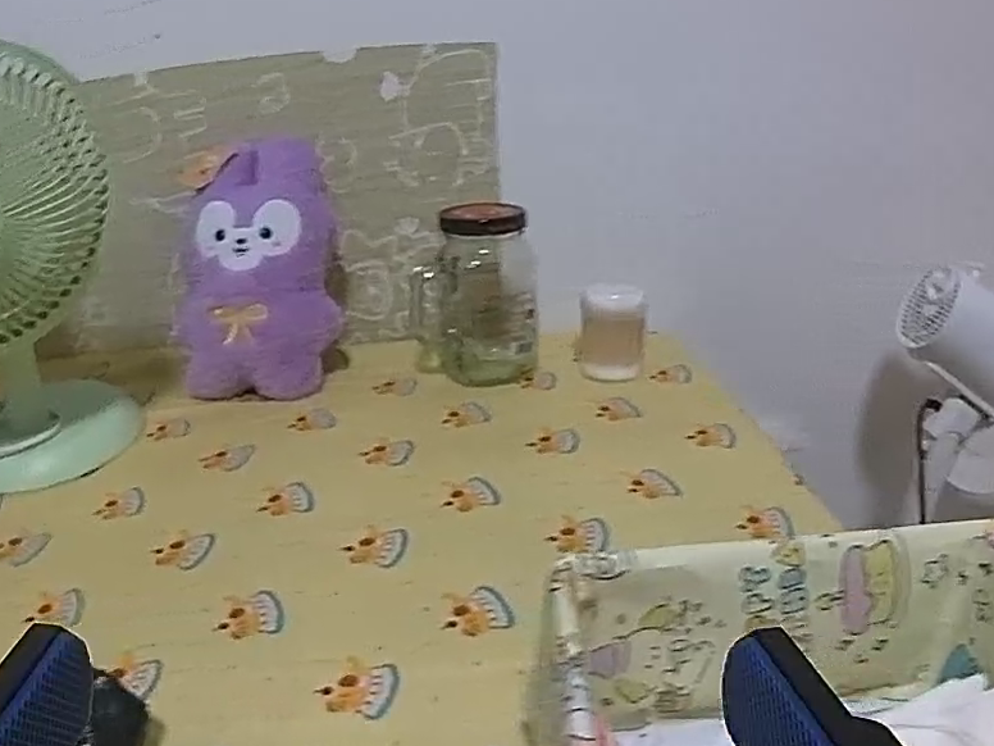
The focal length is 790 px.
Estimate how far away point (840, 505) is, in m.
0.86
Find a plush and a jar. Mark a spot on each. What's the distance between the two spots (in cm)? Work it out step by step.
Plush: at (261, 272), depth ≈ 61.8 cm
Jar: at (486, 298), depth ≈ 62.1 cm
Offset in the image plane ≈ 18.0 cm
Depth offset = 62.1 − 61.8 = 0.3 cm
Straight-line distance = √(offset in the image plane² + depth offset²) = √(18.0² + 0.3²) = 18.0 cm
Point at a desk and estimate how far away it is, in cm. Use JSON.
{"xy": [361, 518], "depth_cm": 48.0}
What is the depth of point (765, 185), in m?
0.70
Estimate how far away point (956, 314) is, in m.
0.58
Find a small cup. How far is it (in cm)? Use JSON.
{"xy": [614, 332], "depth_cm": 62.9}
